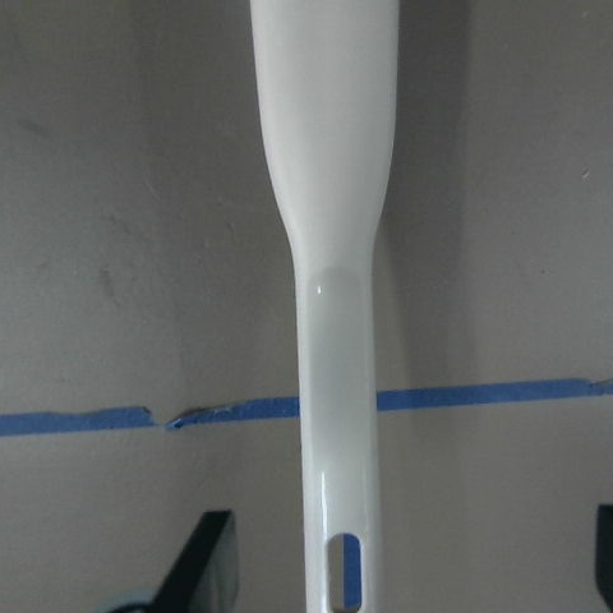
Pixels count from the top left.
[request] Is the white brush handle at 325,51 less than 0.2 metres from the gripper's fingertips? Yes or no?
[reply] Yes
